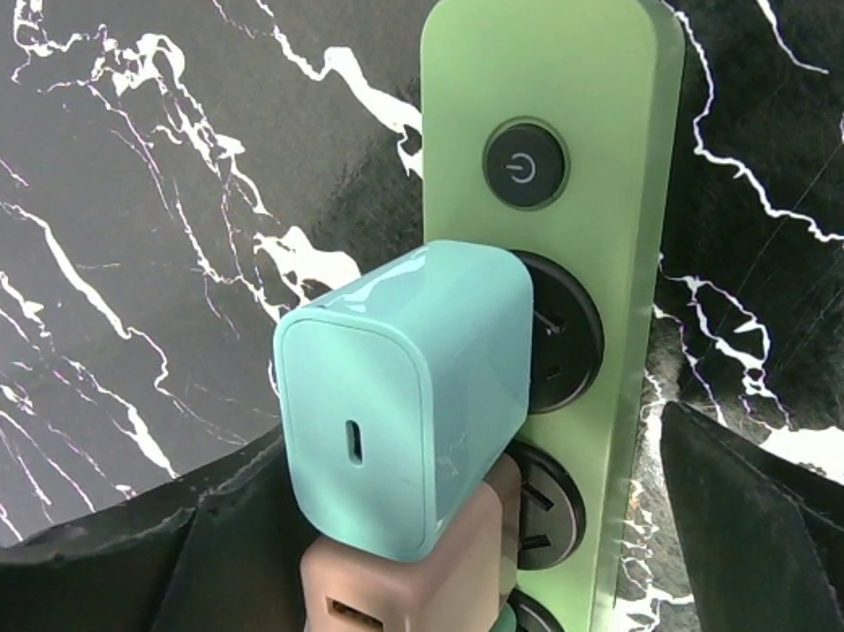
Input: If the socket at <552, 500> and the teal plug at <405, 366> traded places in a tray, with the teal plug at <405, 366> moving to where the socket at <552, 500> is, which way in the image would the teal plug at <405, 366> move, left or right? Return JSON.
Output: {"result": "right"}
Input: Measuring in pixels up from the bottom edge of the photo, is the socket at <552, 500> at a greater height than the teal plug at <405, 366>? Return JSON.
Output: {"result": "no"}
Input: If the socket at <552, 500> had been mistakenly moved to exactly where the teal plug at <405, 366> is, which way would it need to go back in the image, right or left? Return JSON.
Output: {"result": "right"}
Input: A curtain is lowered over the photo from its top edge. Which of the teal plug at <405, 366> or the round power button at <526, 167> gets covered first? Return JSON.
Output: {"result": "the round power button"}
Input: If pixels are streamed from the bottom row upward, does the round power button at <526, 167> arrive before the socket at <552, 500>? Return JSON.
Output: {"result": "no"}
